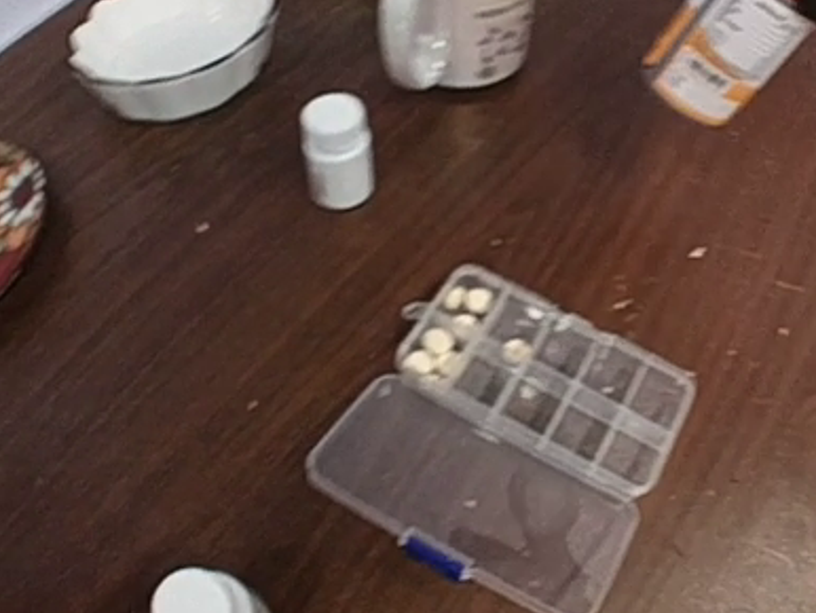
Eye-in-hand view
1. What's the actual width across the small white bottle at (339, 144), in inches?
1.3 in
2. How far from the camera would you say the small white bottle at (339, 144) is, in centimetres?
34.5 cm
